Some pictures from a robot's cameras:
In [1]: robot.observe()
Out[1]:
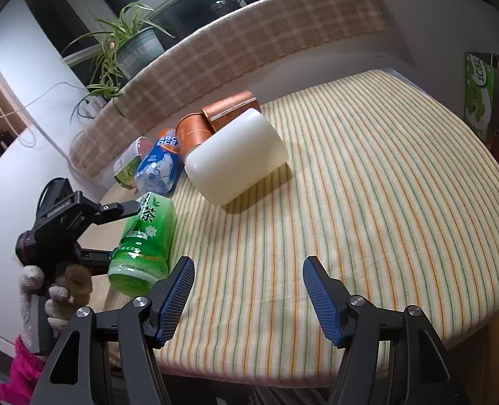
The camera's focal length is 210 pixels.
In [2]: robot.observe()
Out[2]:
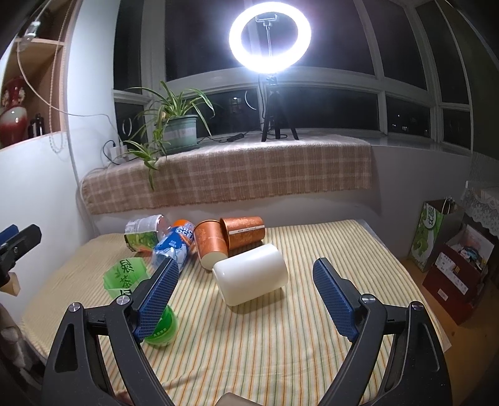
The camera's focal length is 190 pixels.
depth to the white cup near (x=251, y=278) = 24.0 cm
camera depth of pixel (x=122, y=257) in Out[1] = 17.3 cm
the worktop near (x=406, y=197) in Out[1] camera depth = 14.1 cm
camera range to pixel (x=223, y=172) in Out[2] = 45.8 cm
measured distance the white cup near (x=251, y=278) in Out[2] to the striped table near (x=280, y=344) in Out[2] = 9.7 cm
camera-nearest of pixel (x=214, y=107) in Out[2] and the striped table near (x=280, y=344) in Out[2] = the striped table near (x=280, y=344) in Out[2]
